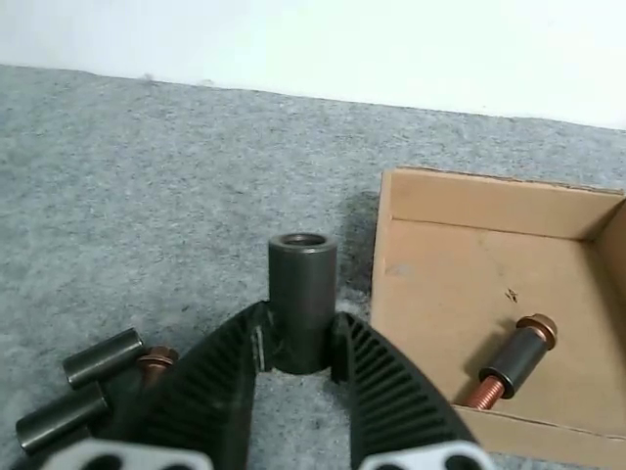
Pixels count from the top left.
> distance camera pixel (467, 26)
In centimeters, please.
38.8
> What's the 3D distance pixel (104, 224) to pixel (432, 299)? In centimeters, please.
21.9
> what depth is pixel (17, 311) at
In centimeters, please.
24.2
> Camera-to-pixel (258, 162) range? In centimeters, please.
35.8
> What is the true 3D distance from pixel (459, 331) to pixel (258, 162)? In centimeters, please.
20.5
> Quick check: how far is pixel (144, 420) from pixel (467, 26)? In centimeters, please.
40.9
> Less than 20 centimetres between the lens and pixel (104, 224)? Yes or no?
No.
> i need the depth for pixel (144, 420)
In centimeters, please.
7.8
